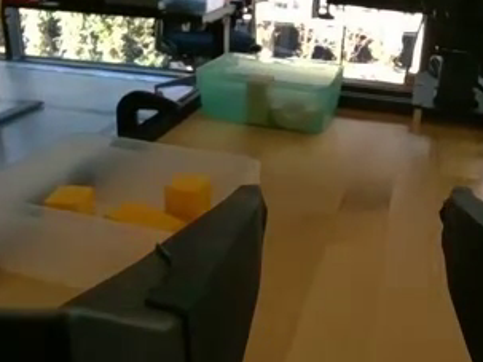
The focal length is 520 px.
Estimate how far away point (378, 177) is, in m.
0.583
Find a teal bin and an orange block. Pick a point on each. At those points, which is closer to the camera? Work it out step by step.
Teal bin: at (276, 93), depth ≈ 69.1 cm
Orange block: at (188, 192), depth ≈ 43.1 cm
Comparison: 43.1 < 69.1
Answer: orange block
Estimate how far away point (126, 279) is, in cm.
6.5
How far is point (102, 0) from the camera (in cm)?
215.0
